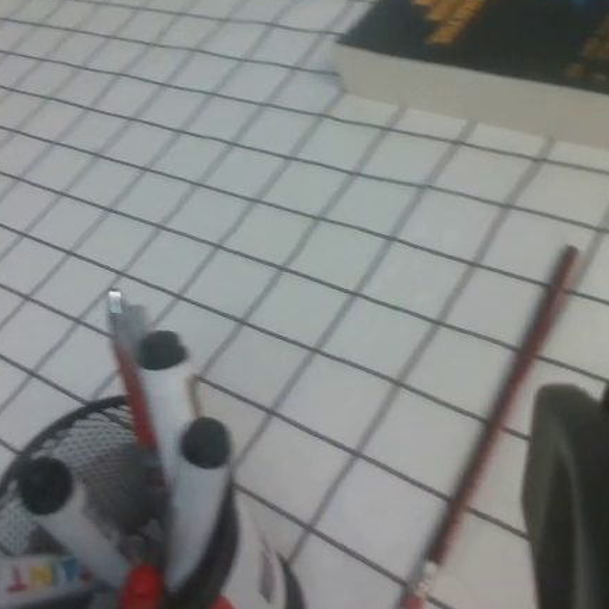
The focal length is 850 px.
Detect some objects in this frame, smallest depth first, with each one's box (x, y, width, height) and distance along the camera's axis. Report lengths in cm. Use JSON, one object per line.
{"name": "white marker", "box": [17, 457, 112, 132], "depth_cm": 22.6}
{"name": "white marker", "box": [164, 417, 68, 174], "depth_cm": 23.6}
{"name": "white marker", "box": [139, 331, 57, 157], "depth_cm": 25.9}
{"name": "red pen", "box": [108, 289, 49, 161], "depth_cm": 27.2}

